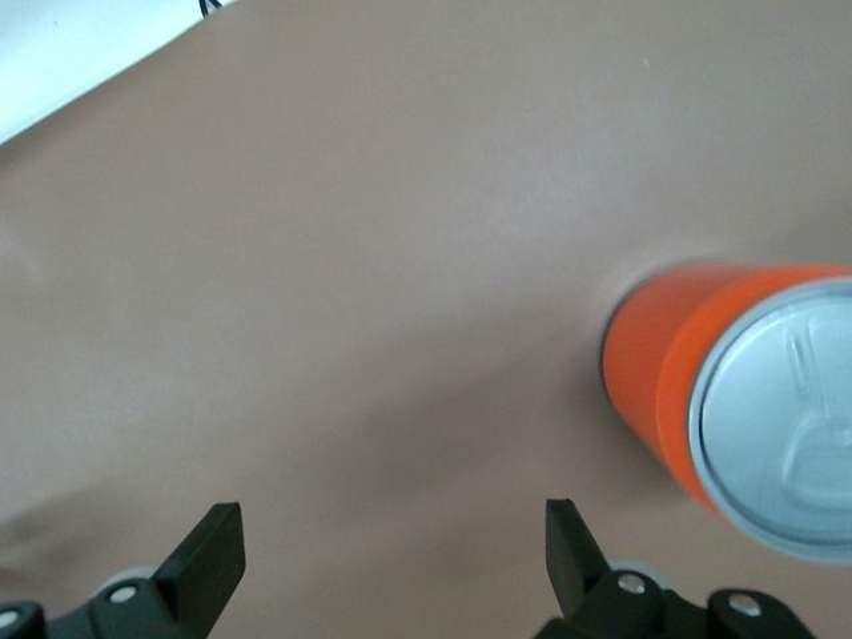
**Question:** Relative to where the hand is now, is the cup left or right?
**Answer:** right

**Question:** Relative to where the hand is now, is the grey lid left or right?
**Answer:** right

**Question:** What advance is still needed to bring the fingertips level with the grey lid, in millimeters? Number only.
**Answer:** 132

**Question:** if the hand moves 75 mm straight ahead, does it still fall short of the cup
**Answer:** yes

